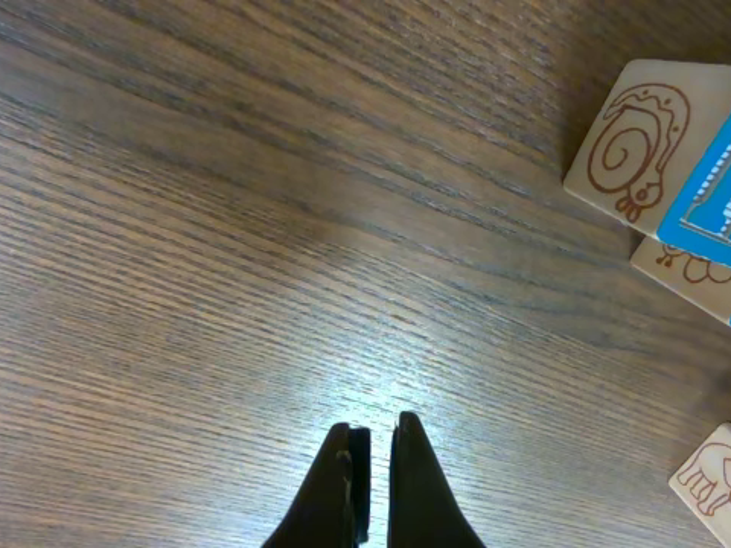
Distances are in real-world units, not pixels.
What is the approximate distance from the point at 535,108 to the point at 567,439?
0.10m

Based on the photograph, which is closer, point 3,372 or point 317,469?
point 317,469

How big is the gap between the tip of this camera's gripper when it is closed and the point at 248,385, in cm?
3.8

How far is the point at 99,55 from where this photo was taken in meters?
0.08

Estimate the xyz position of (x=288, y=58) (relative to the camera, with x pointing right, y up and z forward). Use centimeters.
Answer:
(-1.4, 4.0, 9.1)

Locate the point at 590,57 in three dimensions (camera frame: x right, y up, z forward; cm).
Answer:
(4.7, 4.5, 10.2)

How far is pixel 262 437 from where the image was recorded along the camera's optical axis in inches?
5.08

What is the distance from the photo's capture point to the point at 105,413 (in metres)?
0.12

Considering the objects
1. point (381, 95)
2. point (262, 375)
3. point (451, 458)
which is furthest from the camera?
point (451, 458)

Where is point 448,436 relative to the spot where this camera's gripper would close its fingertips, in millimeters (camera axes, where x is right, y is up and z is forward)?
(26, -13, 47)

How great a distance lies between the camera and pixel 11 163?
8.9 centimetres

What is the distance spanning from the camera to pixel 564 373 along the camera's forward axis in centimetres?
14.1

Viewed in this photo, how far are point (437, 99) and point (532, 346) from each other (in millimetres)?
71

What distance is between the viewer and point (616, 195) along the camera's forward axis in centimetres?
9.7

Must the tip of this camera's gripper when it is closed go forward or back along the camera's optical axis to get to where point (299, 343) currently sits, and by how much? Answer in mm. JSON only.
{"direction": "forward", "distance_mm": 23}

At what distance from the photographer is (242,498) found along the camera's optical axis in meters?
0.14

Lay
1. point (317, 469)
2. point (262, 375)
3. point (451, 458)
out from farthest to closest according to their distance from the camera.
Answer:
1. point (451, 458)
2. point (262, 375)
3. point (317, 469)

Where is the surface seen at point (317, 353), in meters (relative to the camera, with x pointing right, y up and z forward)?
(-0.012, -0.020, 0.121)

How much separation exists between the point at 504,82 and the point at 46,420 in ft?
0.42

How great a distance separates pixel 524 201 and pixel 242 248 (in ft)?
0.21

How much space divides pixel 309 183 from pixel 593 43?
0.07m

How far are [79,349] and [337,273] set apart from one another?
0.194ft

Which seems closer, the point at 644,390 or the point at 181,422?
the point at 181,422

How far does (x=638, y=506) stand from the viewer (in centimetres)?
17.8

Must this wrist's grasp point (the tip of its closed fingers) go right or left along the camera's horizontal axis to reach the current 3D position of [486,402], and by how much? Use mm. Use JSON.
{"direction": "right", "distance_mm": 36}

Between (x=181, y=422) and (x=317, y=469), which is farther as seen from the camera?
(x=181, y=422)

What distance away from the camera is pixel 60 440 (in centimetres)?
11.7
